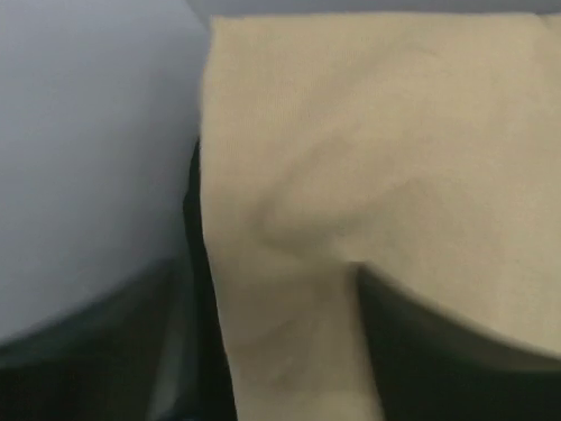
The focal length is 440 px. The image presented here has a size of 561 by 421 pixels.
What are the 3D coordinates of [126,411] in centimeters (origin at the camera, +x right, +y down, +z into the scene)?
(-3.1, 4.1, 8.8)

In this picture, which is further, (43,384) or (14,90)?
(14,90)

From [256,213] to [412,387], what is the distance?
7.8cm

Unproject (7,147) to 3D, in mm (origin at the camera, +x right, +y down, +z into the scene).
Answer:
(-129, -30, 203)

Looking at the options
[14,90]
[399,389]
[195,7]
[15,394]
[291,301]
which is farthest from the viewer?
[195,7]

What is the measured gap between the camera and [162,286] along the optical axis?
118mm

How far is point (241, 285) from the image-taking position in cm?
14.3

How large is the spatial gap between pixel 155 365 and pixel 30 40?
0.180 m

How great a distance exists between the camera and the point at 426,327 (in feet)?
0.289

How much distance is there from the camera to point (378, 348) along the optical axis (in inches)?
4.05

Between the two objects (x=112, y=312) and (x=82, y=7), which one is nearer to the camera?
(x=112, y=312)

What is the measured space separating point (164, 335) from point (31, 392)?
0.074 metres

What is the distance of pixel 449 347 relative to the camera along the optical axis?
0.249ft

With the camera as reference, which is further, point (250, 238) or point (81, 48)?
point (81, 48)

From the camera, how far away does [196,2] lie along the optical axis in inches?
9.63

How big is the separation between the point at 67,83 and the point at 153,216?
0.077 metres

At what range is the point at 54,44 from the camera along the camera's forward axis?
0.211 meters

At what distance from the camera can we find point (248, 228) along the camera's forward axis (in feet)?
0.468

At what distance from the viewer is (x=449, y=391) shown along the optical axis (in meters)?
0.062

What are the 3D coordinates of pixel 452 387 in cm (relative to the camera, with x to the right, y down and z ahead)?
(2.4, 2.5, 6.2)

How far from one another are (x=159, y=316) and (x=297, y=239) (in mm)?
50

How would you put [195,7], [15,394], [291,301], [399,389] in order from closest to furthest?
[15,394]
[399,389]
[291,301]
[195,7]

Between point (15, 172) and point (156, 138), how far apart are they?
0.224 ft
